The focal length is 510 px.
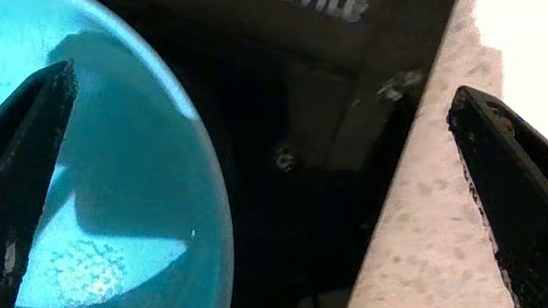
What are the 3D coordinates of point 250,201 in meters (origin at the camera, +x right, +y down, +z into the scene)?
(-0.008, 0.015, 0.165)

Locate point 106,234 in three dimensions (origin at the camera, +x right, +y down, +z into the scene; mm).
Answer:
(-52, 25, 157)

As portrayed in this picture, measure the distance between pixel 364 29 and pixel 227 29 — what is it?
0.043m

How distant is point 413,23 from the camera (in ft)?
0.538

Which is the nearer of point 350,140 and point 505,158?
point 505,158

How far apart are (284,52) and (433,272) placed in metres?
0.085

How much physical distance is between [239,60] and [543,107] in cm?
9.7

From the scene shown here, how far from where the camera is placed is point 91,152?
6.08 inches

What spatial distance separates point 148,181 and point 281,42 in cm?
6.0

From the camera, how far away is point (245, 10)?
158 mm

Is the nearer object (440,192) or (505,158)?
(505,158)

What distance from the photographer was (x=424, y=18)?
164 millimetres

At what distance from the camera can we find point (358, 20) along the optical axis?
6.38 inches

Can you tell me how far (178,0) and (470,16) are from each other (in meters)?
0.093

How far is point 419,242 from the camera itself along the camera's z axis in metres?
0.172

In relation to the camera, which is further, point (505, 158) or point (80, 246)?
point (80, 246)

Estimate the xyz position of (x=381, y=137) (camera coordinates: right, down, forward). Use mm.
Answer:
(33, -5, 167)

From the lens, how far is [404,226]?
0.172m

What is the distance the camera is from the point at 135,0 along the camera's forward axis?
0.154 m

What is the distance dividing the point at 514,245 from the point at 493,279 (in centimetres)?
8.4

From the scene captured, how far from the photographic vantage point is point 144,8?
15.5 cm
